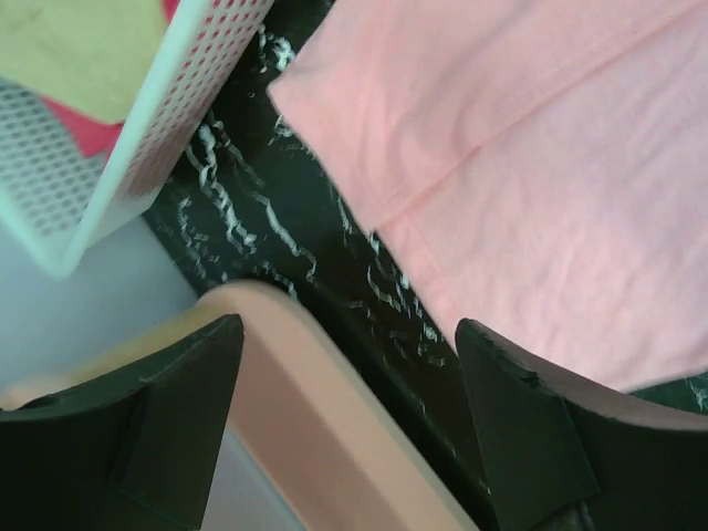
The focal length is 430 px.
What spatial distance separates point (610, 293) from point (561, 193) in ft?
0.219

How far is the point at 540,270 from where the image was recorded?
0.270 meters

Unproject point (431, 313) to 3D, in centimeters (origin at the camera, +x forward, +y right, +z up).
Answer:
(31.9, 5.6, -3.2)

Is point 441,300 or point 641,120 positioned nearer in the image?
point 641,120

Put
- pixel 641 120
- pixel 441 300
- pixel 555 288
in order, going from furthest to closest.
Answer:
pixel 441 300 → pixel 555 288 → pixel 641 120

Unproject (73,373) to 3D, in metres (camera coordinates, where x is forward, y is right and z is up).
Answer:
(0.295, -0.195, -0.072)

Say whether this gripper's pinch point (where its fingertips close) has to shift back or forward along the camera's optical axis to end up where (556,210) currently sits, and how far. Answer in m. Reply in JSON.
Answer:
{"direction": "forward", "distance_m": 0.104}

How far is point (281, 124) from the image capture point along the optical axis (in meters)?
0.328

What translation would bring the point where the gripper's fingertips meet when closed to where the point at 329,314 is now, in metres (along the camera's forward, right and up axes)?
(0.220, -0.021, -0.019)

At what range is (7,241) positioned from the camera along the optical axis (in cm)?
39.1

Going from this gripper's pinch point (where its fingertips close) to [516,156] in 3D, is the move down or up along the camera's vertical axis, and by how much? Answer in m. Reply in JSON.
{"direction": "up", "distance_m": 0.086}

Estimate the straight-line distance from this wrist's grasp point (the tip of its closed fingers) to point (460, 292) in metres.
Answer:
0.170

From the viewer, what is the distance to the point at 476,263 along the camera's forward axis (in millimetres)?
289

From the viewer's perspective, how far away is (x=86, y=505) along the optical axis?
0.066 meters

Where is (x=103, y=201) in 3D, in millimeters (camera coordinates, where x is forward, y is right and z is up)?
(295, -174, 47)

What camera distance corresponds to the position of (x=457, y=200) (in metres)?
0.281

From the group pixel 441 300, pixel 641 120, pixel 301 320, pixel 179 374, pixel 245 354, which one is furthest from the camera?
pixel 245 354

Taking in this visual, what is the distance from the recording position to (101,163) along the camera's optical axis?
1.405 feet

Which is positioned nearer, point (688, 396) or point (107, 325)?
point (688, 396)

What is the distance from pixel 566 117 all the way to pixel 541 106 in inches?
0.59

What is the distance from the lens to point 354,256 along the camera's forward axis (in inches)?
13.20

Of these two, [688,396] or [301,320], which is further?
[301,320]

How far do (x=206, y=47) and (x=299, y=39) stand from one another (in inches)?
2.74

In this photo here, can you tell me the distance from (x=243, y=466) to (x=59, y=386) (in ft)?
0.809

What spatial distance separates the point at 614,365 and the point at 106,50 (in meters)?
0.425

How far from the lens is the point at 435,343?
32.6cm

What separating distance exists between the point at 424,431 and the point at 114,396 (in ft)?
1.060
